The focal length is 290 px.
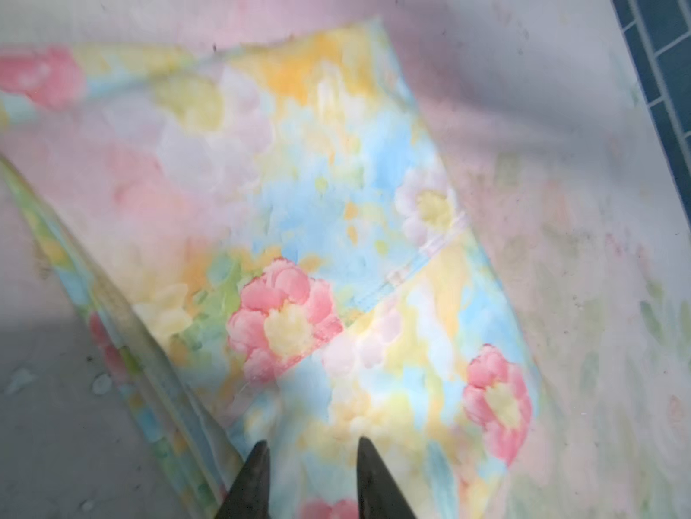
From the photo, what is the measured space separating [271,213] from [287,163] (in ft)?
0.083

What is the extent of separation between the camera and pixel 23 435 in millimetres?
80

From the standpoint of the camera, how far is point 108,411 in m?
0.093

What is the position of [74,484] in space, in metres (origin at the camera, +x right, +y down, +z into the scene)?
(-0.092, 0.071, 0.084)

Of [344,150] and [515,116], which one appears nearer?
[344,150]

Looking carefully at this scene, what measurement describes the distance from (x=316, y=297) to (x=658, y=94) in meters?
0.658

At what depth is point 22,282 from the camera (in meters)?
0.088

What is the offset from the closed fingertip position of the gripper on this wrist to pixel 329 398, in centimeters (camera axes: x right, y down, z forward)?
(0.4, 0.3, 4.1)

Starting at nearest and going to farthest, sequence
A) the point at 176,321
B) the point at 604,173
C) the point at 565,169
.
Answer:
1. the point at 176,321
2. the point at 565,169
3. the point at 604,173

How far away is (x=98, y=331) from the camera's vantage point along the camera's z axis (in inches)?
3.78

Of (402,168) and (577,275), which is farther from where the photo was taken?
(577,275)

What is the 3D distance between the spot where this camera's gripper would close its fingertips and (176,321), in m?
0.067

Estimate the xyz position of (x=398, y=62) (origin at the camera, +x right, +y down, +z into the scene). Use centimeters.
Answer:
(3.4, -12.6, 21.4)

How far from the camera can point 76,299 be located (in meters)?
0.095

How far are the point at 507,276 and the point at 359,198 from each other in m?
0.141

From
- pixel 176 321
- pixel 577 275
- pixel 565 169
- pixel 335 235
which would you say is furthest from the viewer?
pixel 565 169

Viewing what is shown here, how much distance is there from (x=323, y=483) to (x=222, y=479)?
1.75 inches

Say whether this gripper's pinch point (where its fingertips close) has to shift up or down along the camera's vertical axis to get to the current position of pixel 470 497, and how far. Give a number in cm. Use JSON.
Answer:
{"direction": "down", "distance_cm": 6.6}

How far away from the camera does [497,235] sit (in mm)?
236

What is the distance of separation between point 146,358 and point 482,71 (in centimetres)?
32.3

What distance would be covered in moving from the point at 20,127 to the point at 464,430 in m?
0.240

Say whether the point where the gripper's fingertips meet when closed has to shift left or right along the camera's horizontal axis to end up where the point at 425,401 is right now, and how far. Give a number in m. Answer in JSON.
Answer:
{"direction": "right", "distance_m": 0.053}

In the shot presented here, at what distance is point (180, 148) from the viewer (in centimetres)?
11.7

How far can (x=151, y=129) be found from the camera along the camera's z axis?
11.4cm

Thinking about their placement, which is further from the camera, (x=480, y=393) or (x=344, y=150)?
(x=480, y=393)

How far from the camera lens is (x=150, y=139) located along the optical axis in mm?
112

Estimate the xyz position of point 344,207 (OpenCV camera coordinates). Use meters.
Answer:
(-0.001, -0.024, 0.151)
